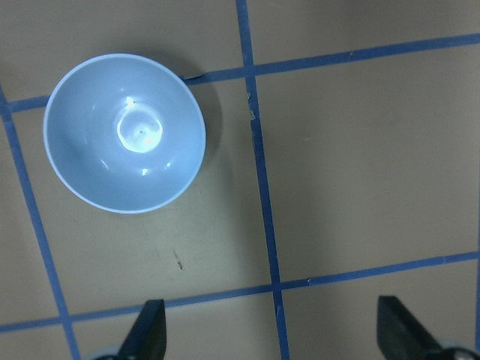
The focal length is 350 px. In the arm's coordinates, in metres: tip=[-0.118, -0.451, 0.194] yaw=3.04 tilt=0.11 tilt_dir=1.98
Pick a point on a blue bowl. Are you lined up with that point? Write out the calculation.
Blue bowl: at (124, 127)
Where the gripper would land: (244, 194)
Gap right in the picture ≈ -0.118 m
Gap up in the picture ≈ 0.074 m
Picture right, in the arm's axes = (cos(yaw), sin(yaw)) = (cos(3.04), sin(3.04)) = (-0.995, 0.101)
Picture up, in the arm's axes = (-sin(yaw), cos(yaw)) = (-0.101, -0.995)
Move = gap right * picture right + gap up * picture up = -0.118 * (-0.995, 0.101) + 0.074 * (-0.101, -0.995) = (0.110, -0.086) m
Target = tip + move = (-0.118, -0.451) + (0.110, -0.086) = (-0.008, -0.537) m
Distance to move = sqrt(0.110^2 + (-0.086)^2) = 0.140 m
Lined up (within 0.02 m)? 0.140 >= 0.02, so no
